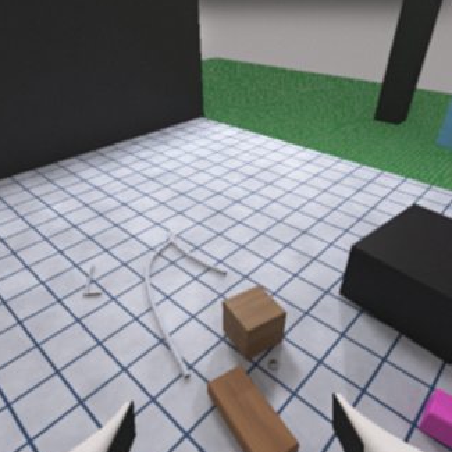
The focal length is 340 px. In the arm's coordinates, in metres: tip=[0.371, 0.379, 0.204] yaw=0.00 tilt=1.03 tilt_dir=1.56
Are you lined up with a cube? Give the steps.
Cube: pixel (447, 419)
Going straight down, the gripper lands: below the image
Gap right in the image ≈ 0.170 m
Gap up in the image ≈ 0.062 m
Image right, in the arm's axes = (cos(yaw), sin(yaw)) = (cos(0.00), sin(0.00)) = (1.000, 0.000)
Image up, in the arm's axes = (-sin(yaw), cos(yaw)) = (0.000, 1.000)
Move = gap right × image right + gap up × image up = 0.170 × (1.000, 0.000) + 0.062 × (0.000, 1.000) = (0.170, 0.062) m
Target = tip + move = (0.371, 0.379) + (0.170, 0.062) = (0.541, 0.441) m
Distance to move = √(0.170² + 0.062²) = 0.181 m
Lined up (within 0.02 m)? 0.181 ≥ 0.02, so no
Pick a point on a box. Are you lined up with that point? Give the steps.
Box: pixel (431, 277)
Going straight down, the gripper lands: below the image
Gap right in the image ≈ 0.197 m
Gap up in the image ≈ 0.175 m
Image right, in the arm's axes = (cos(yaw), sin(yaw)) = (cos(0.00), sin(0.00)) = (1.000, 0.000)
Image up, in the arm's axes = (-sin(yaw), cos(yaw)) = (0.000, 1.000)
Move = gap right × image right + gap up × image up = 0.197 × (1.000, 0.000) + 0.175 × (0.000, 1.000) = (0.197, 0.175) m
Target = tip + move = (0.371, 0.379) + (0.197, 0.175) = (0.568, 0.554) m
Distance to move = √(0.197² + 0.175²) = 0.264 m
Lined up (within 0.02 m)? 0.264 ≥ 0.02, so no
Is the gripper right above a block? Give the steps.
Block: pixel (252, 422)
Going straight down, the gripper lands: below the image
Gap right in the image ≈ 0.018 m
Gap up in the image ≈ 0.068 m
Image right, in the arm's axes = (cos(yaw), sin(yaw)) = (cos(0.00), sin(0.00)) = (1.000, 0.000)
Image up, in the arm's axes = (-sin(yaw), cos(yaw)) = (0.000, 1.000)
Move = gap right × image right + gap up × image up = 0.018 × (1.000, 0.000) + 0.068 × (0.000, 1.000) = (0.018, 0.068) m
Target = tip + move = (0.371, 0.379) + (0.018, 0.068) = (0.389, 0.447) m
Distance to move = √(0.018² + 0.068²) = 0.070 m
Lined up (within 0.02 m)? 0.070 ≥ 0.02, so no
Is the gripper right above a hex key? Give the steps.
Hex key: pixel (88, 285)
Going straight down, the gripper lands: below the image
Gap right in the image ≈ -0.171 m
Gap up in the image ≈ 0.250 m
Image right, in the arm's axes = (cos(yaw), sin(yaw)) = (cos(0.00), sin(0.00)) = (1.000, 0.000)
Image up, in the arm's axes = (-sin(yaw), cos(yaw)) = (0.000, 1.000)
Move = gap right × image right + gap up × image up = -0.171 × (1.000, 0.000) + 0.250 × (0.000, 1.000) = (-0.171, 0.250) m
Target = tip + move = (0.371, 0.379) + (-0.171, 0.250) = (0.200, 0.629) m
Distance to move = √((-0.171)² + 0.250²) = 0.303 m
Lined up (within 0.02 m)? 0.303 ≥ 0.02, so no
